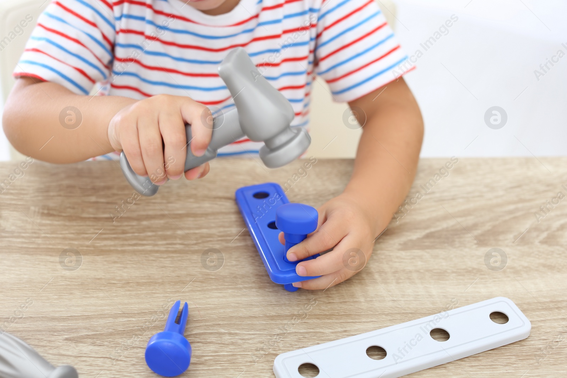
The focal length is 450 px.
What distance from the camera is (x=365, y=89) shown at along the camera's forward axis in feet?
2.55

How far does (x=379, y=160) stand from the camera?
0.67 meters

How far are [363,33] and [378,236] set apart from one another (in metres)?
0.38

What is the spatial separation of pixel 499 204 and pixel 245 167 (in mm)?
383

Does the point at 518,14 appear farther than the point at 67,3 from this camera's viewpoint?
Yes

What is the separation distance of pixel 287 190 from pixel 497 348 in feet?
1.10

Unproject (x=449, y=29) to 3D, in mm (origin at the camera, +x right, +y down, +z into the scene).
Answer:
(553, -531, 1488)

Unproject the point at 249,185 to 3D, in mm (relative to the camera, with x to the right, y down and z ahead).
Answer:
(-50, -5, 656)

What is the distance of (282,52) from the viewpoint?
0.84 metres

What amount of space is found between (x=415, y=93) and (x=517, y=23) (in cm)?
38

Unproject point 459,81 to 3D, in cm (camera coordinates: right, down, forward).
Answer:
(61, -37, 155)

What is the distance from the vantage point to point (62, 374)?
317 millimetres

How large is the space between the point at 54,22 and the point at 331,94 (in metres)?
0.48

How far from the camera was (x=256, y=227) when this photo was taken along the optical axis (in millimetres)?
552

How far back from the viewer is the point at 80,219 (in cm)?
58

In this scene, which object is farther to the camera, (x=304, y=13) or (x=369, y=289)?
(x=304, y=13)

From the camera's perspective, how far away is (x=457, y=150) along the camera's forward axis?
167 centimetres

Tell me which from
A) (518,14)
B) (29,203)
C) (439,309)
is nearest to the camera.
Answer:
(439,309)

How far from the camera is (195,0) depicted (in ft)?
2.21

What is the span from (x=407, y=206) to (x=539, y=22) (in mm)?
1127

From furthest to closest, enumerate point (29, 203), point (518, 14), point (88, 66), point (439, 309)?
point (518, 14) → point (88, 66) → point (29, 203) → point (439, 309)

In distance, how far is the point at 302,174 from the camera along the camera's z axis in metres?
0.69

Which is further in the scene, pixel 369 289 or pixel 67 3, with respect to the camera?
pixel 67 3
